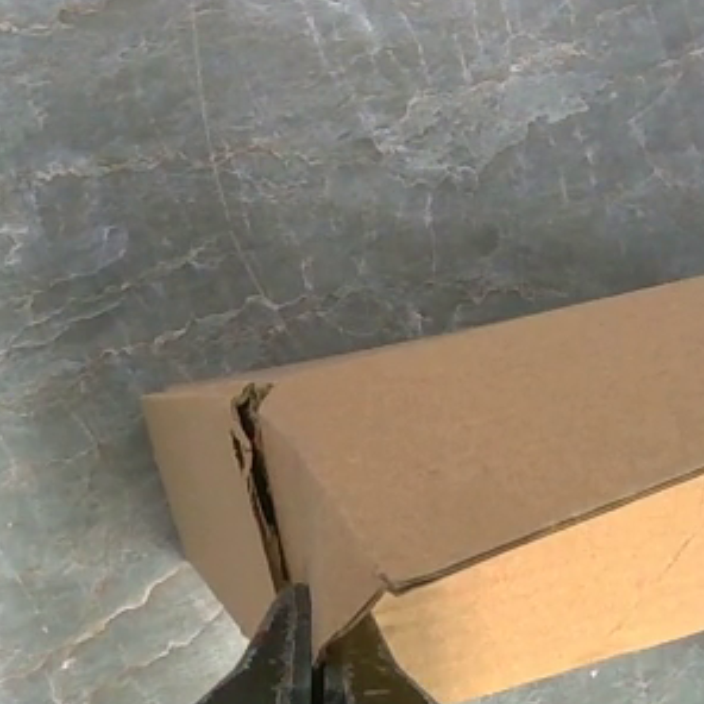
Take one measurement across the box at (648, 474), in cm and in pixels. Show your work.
Real size ~ 6.8 cm
Edge pixels: (611, 301), (682, 634)
Size in the image = sqrt((682 - 611)**2 + (634 - 301)**2) = 340 px
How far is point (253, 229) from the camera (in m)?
0.330
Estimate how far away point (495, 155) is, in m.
0.363
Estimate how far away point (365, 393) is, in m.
0.165
